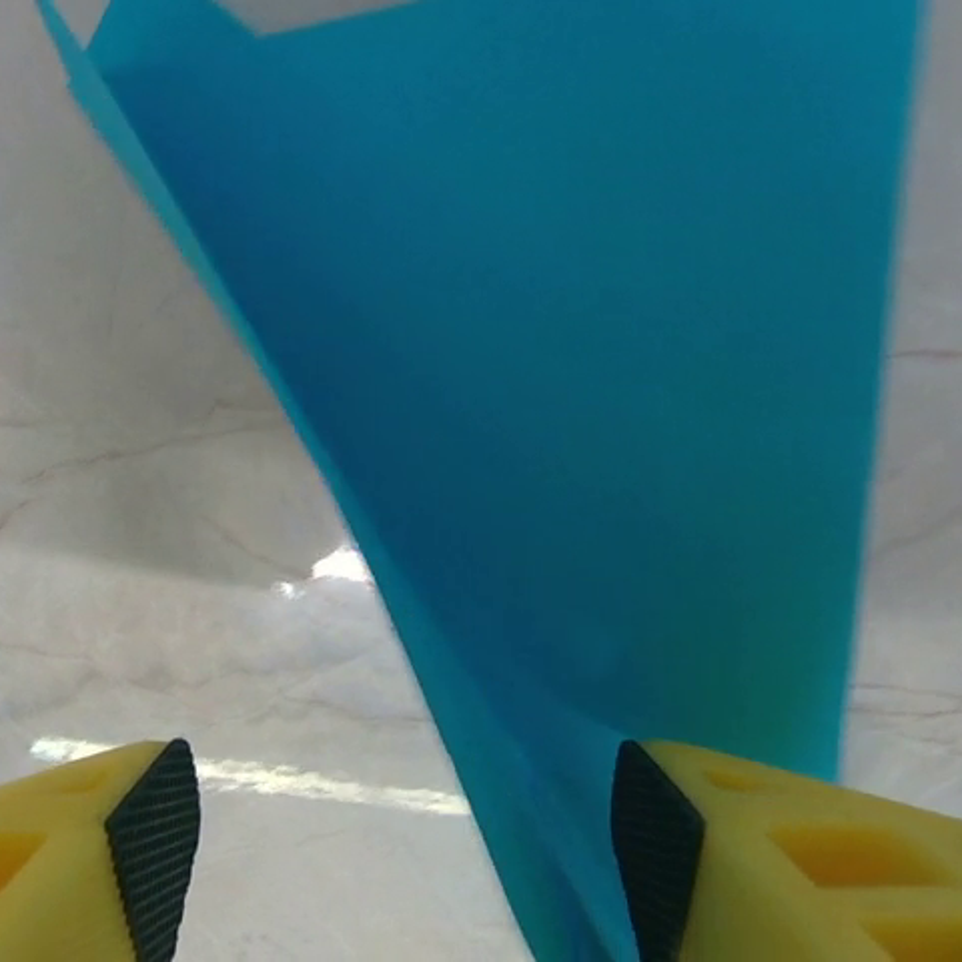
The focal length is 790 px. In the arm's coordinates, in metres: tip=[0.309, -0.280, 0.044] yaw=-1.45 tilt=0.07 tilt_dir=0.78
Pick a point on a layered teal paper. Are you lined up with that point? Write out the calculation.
Layered teal paper: pixel (548, 259)
Going straight down, the gripper lands at: (408, 659)
Offset right in the image ~ 0.017 m
Offset up in the image ~ 0.056 m
Image right, in the arm's axes = (cos(yaw), sin(yaw)) = (cos(-1.45), sin(-1.45)) = (0.121, -0.993)
Image up, in the arm's axes = (-sin(yaw), cos(yaw)) = (0.993, 0.121)
Move = offset right * image right + offset up * image up = 0.017 * (0.121, -0.993) + 0.056 * (0.993, 0.121) = (0.058, -0.010) m
Target = tip + move = (0.309, -0.280) + (0.058, -0.010) = (0.367, -0.290) m
Length of the move = sqrt(0.058**2 + (-0.010)**2) = 0.059 m
Lined up (within 0.02 m)? 0.059 >= 0.02, so no
